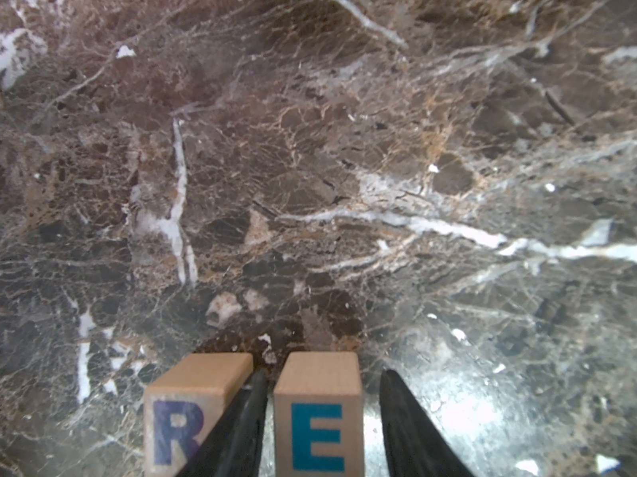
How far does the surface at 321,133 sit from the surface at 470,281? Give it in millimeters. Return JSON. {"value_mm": 85}
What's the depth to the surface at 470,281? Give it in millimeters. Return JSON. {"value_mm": 110}
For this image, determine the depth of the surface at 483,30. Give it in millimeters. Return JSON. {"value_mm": 109}
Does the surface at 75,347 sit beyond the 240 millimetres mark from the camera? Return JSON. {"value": false}
